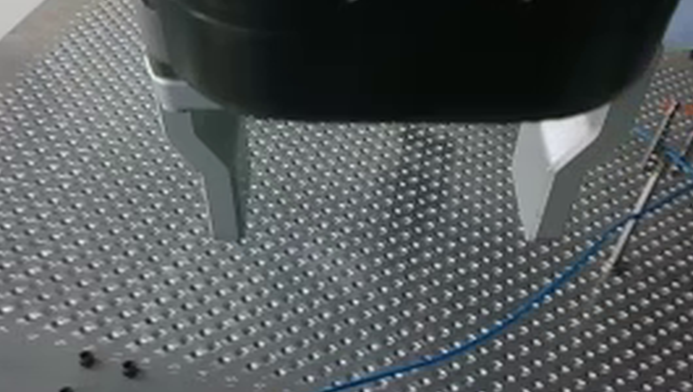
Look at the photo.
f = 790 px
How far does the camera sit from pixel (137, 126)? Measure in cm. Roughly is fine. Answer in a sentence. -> Pixel (137, 126) sits about 75 centimeters away.
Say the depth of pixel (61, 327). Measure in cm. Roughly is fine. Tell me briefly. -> Depth: 55 centimeters.
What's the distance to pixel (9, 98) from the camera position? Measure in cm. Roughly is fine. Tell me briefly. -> Maybe 75 centimeters.
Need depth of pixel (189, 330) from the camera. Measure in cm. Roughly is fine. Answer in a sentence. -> The camera is 57 centimeters from pixel (189, 330).
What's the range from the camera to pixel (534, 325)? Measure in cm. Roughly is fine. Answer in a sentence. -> That's 62 centimeters.
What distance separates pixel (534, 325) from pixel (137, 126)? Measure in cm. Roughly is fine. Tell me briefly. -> Roughly 40 centimeters in a straight line.
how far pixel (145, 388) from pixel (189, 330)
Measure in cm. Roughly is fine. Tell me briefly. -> Around 6 centimeters.
